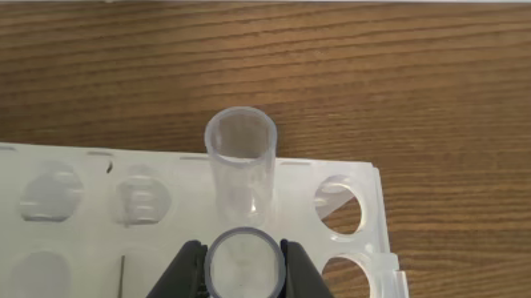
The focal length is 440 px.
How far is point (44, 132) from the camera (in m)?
0.226
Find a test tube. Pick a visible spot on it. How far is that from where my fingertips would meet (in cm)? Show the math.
Where the fingertips would meet: pixel (245, 264), depth ~ 9.8 cm
Test tube: pixel (241, 128), depth ~ 10.9 cm
Ahead = object depth - fingertip depth = 10.9 - 9.8 = 1.1 cm
Right of the fingertips ~ -0.1 cm
Down from the fingertips ~ -3.1 cm
Total distance = sqrt(ahead**2 + right**2 + down**2) = sqrt(1.1**2 + (-0.1)**2 + (-3.1)**2) = 3.3 cm
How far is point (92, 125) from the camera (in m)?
0.232
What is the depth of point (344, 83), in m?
0.272
